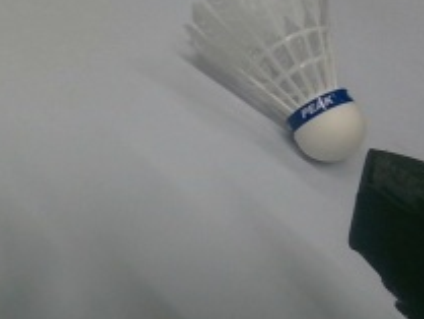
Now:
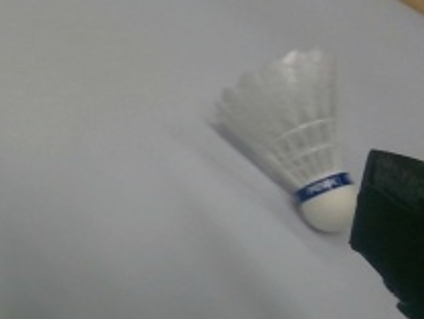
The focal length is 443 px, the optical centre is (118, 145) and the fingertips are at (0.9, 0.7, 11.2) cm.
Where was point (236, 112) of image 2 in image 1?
[209, 32]
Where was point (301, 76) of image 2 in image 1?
out of view
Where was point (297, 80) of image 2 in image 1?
out of view
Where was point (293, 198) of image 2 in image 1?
[285, 128]
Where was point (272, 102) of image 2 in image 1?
[250, 12]
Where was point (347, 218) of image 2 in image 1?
[350, 142]
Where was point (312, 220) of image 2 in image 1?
[308, 151]
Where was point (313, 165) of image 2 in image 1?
[304, 85]
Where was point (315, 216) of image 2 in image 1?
[311, 145]
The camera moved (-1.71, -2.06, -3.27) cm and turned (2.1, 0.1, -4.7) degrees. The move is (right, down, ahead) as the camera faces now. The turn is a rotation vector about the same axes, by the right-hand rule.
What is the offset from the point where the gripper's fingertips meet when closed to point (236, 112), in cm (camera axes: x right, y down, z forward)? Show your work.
In image 1: (209, 32)
Lens distortion: small
With the camera's turn undone = (209, 32) rotated by (-2.1, -0.1, 4.7) degrees = (216, 57)
Parallax in y = 57 - 112 = -55 px
Pixels from centre = 57 - 145 = -88 px
Depth = (focal length * move down - pixels from centre * move ahead) / parallax = (443 * (-2.06) - (-88) * (-3.27)) / (-55) = (-912.58 - 287.76) / (-55) = -1200.34 / (-55) = 21.8 cm
Right of the camera = (x - centre x) * depth / focal length = (236 - 118) * 21.8 / 443 = 5.8 cm
Down from the camera = (y - centre y) * depth / focal length = (112 - 145) * 21.8 / 443 = -1.6 cm
Offset = (right, down, depth) - fingertips = (5.8, -1.6, 21.8) - (0.9, 0.7, 11.2) = (4.9, -2.3, 10.6) cm
Between the fingers? no
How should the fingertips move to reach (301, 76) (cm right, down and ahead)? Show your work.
In image 1: out of view, so can't triangulate
Depth: about 20.2 cm
Right of the camera = (x - centre x) * depth / focal length = (301 - 118) * 20.2 / 443 = 8.3 cm
Down from the camera = (y - centre y) * depth / focal length = (76 - 145) * 20.2 / 443 = -3.1 cm
Offset = (right, down, depth) - fingertips = (8.3, -3.1, 20.2) - (0.9, 0.7, 11.2) = (7.4, -3.8, 9.0) cm
Between the fingers? no
